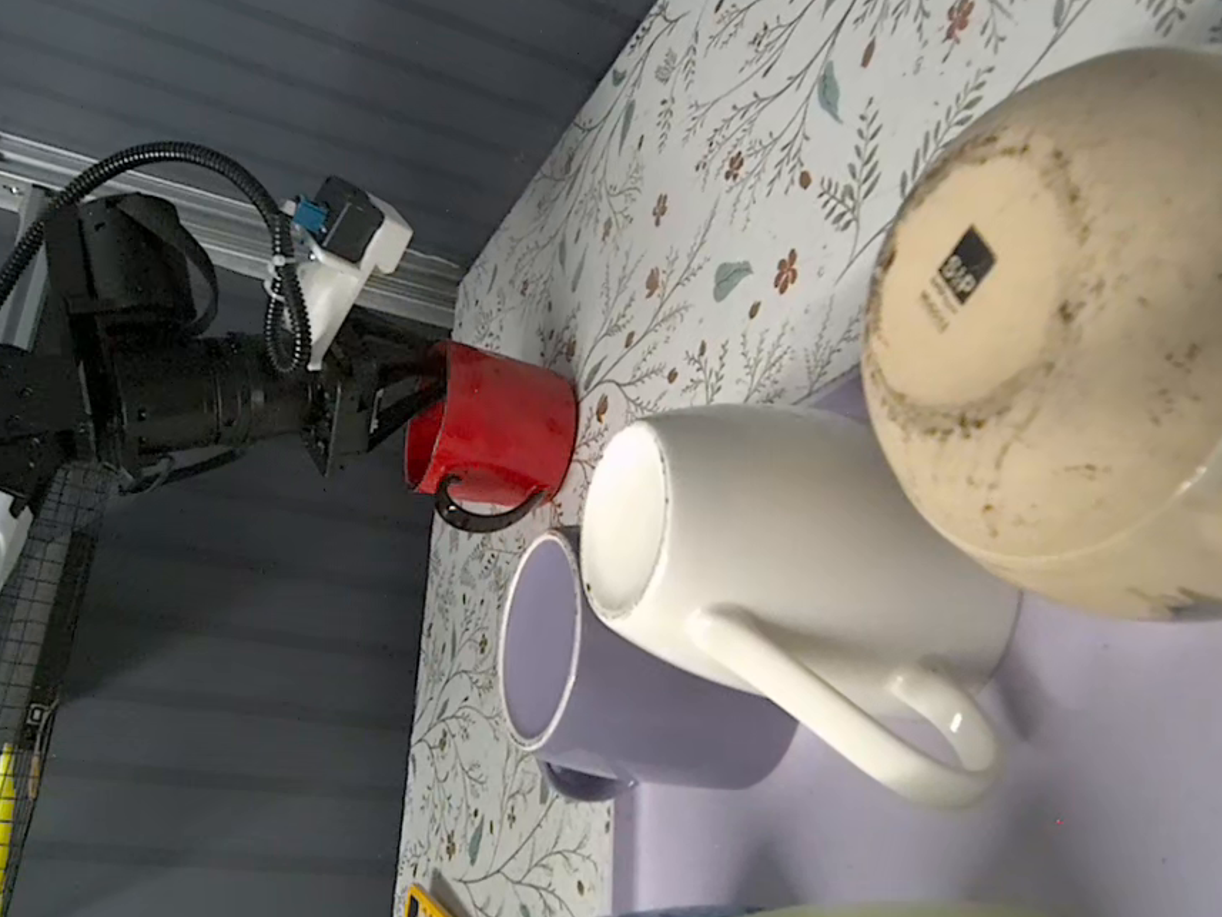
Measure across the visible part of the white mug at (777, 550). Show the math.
Real size ~ 12.0 cm
Edges: (604, 452), (992, 672)
Size in pixels = sqrt((992 - 604)**2 + (672 - 452)**2) = 446 px
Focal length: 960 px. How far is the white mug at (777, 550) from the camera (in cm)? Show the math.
Depth = focal length * real size / size in pixels = 960 * 12.0 / 446 = 25.8 cm
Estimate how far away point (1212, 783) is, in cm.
20.6
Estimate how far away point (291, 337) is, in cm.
53.0
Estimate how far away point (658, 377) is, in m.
0.495
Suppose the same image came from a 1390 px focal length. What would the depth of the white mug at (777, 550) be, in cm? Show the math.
Depth = focal length * real size / size in pixels = 1390 * 12.0 / 446 = 37.4 cm
